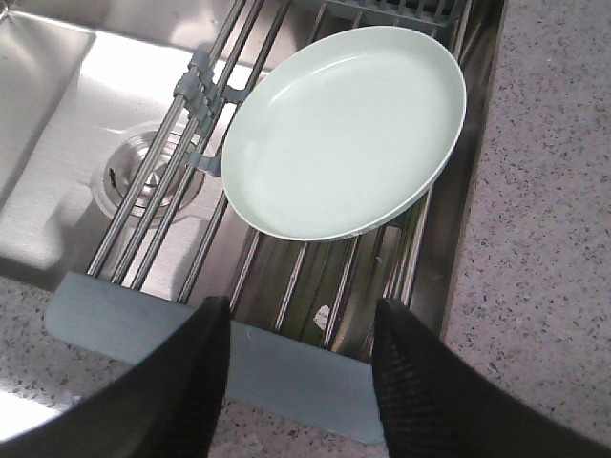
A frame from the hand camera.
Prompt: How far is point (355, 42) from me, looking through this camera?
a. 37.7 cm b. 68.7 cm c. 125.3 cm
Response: a

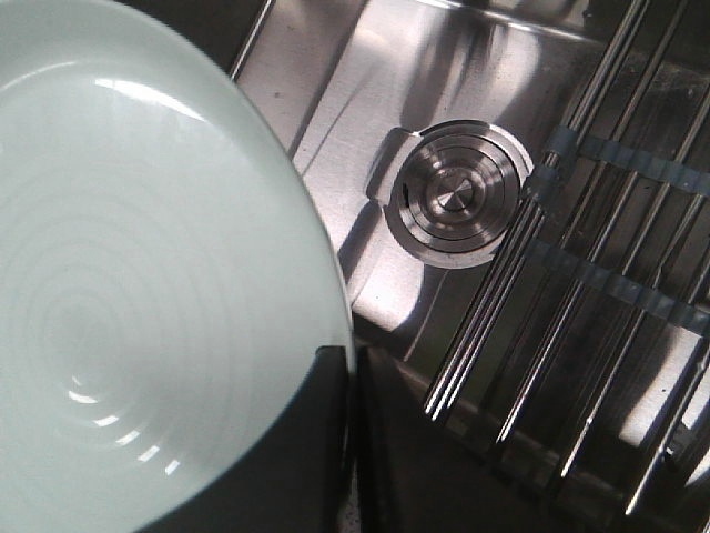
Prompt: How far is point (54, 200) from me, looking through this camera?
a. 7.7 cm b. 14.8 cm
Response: b

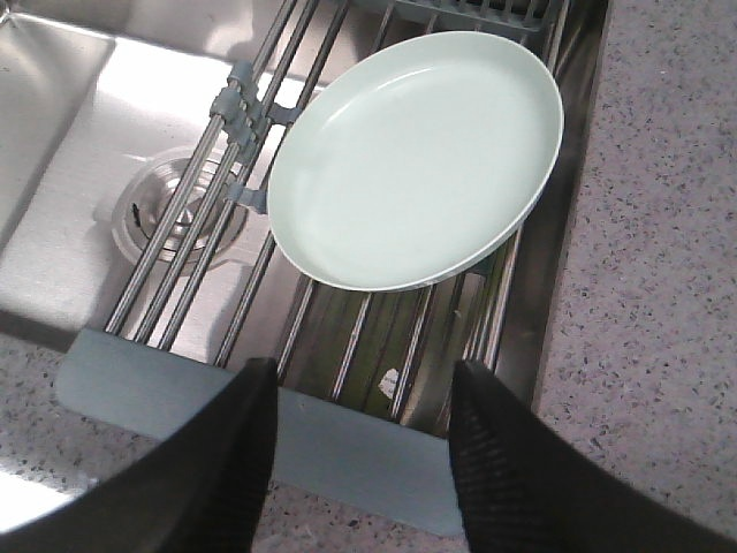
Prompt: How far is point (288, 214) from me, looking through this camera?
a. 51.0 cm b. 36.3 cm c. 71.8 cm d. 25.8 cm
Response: b

